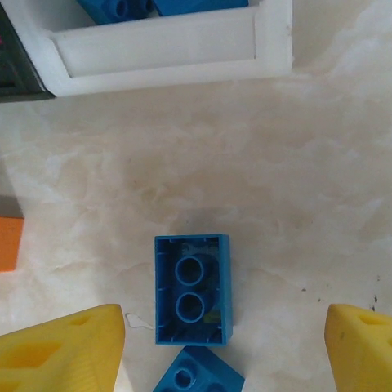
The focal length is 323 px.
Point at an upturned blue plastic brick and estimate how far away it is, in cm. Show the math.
Position in the image: (192, 287)
Opposite edges: (193, 235), (194, 346)
Span in pixels = sqrt((194 - 193)**2 + (346 - 235)**2) = 111 px
Actual span ~ 4.7 cm
Distance from the camera = focal length * actual span / span in pixels = 323 * 4.7 / 111 = 13.7 cm
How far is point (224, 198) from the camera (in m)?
0.168
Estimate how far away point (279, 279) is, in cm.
15.7
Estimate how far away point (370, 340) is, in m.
0.069
